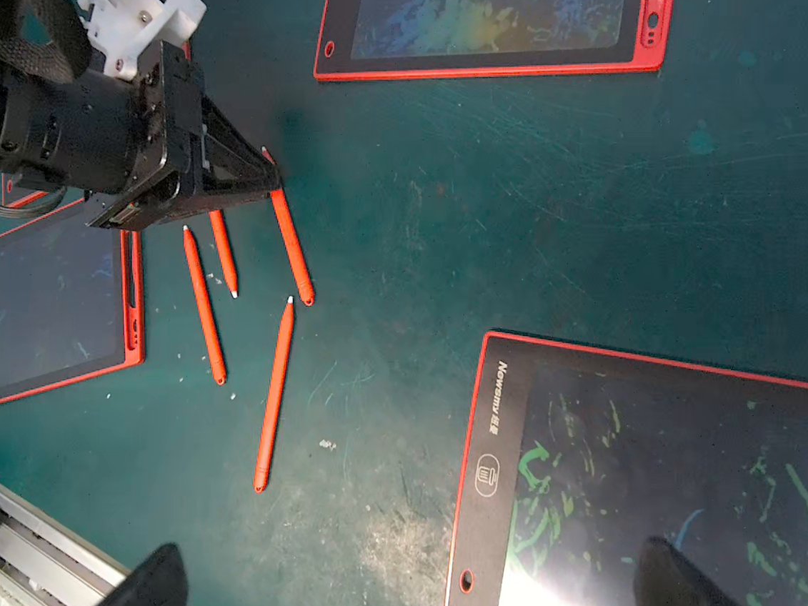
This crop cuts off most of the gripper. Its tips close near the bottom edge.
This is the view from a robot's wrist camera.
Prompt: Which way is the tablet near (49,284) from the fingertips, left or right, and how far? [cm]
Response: left: 30.3 cm

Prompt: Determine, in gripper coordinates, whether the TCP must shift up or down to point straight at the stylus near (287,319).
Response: down

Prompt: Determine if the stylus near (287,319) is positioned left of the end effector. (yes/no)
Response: yes

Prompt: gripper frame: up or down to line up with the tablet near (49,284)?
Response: down

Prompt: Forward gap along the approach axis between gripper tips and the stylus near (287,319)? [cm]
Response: 22.0 cm

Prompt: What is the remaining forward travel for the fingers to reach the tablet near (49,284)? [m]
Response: 0.308 m

